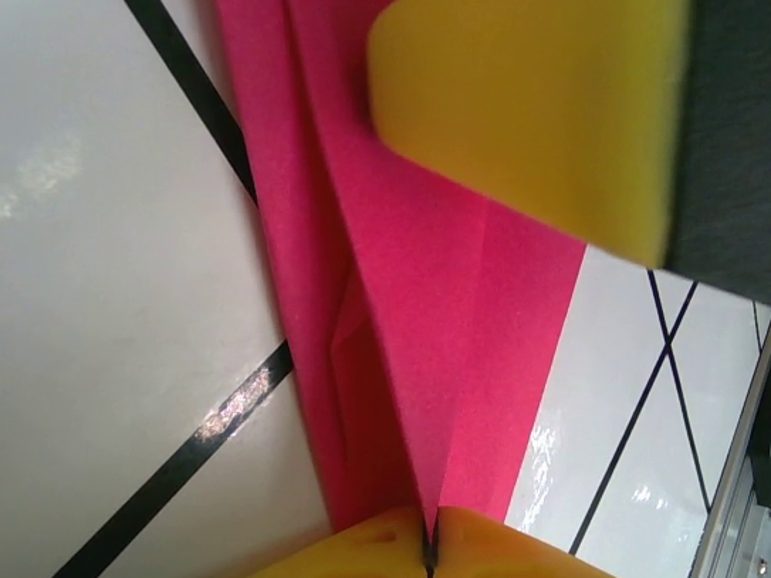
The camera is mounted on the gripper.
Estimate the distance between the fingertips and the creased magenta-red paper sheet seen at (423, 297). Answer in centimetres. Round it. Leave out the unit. 4
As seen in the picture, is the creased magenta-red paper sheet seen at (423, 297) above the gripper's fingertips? yes
